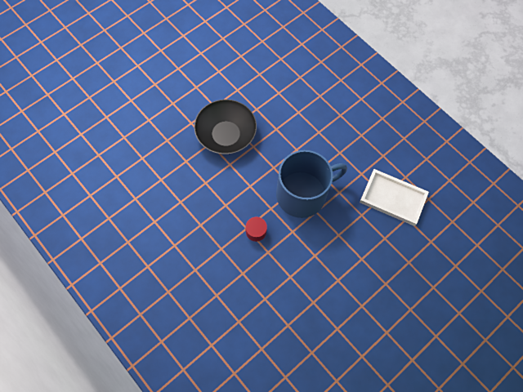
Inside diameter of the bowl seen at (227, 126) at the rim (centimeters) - 11 cm
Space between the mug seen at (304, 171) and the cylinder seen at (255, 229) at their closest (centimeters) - 4 cm
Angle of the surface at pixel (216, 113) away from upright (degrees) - 51 deg
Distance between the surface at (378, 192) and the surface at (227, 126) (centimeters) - 31 cm
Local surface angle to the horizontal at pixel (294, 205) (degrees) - 90 deg
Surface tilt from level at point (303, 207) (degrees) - 90 deg
